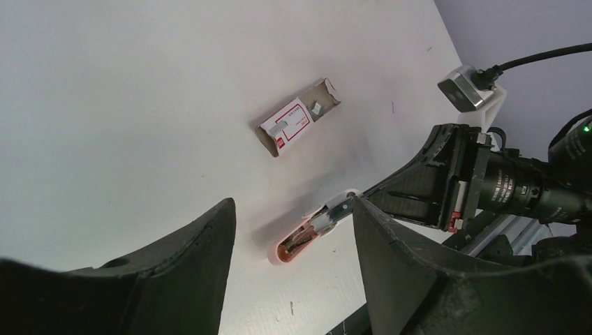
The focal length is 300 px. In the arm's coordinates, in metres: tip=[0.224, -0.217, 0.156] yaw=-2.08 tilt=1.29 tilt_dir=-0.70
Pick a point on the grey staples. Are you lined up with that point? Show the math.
Grey staples: at (317, 108)
Where the gripper would land if lowered vertically: (207, 238)
Error right in the image ≈ 0.120 m
Error up in the image ≈ 0.167 m
Image right, in the arm's axes = (cos(yaw), sin(yaw)) = (cos(-2.08), sin(-2.08)) = (-0.487, -0.873)
Image up, in the arm's axes = (-sin(yaw), cos(yaw)) = (0.873, -0.487)
Move = error right · image right + error up · image up = 0.120 · (-0.487, -0.873) + 0.167 · (0.873, -0.487) = (0.087, -0.186) m
Target = tip + move = (0.224, -0.217) + (0.087, -0.186) = (0.311, -0.403) m
Length of the move = √(0.087² + (-0.186)²) = 0.205 m
Lined up (within 0.02 m)? 0.205 ≥ 0.02, so no
